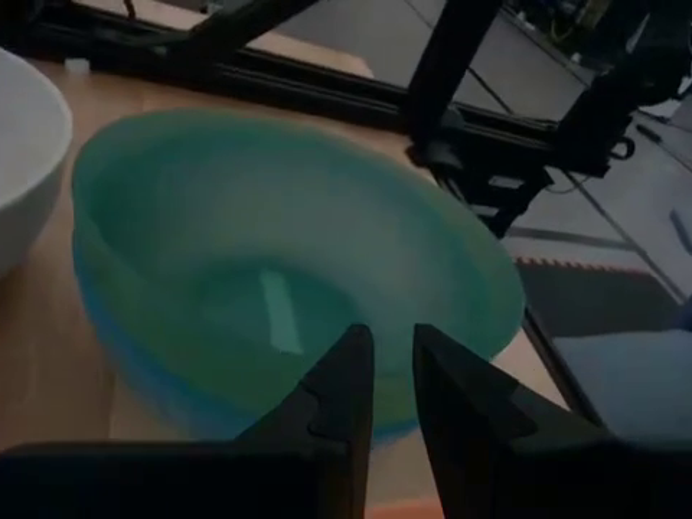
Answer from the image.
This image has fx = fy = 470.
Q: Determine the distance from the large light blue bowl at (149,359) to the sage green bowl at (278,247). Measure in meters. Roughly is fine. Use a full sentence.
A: The 3D distance between the large light blue bowl at (149,359) and the sage green bowl at (278,247) comes to 0.13 m.
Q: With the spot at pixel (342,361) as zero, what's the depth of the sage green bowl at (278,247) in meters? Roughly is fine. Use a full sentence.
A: Subtracting the depth of the spot at pixel (342,361) from that of the sage green bowl at (278,247) gives 0.17 m.
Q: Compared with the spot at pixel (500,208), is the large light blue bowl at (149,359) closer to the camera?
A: yes
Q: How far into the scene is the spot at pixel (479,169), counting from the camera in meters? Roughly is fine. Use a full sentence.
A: The spot at pixel (479,169) lies at roughly 0.52 m from the camera.
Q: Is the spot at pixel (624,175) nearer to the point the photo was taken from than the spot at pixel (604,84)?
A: no
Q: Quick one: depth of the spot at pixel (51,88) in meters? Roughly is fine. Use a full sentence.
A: The distance from the camera to the spot at pixel (51,88) is 0.21 m.
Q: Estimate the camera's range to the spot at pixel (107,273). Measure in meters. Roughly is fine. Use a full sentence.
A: The spot at pixel (107,273) lies at roughly 0.14 m from the camera.
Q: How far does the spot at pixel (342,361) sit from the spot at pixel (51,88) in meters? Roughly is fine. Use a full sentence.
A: The vector from the spot at pixel (51,88) to the spot at pixel (342,361) has a length of 0.20 m.
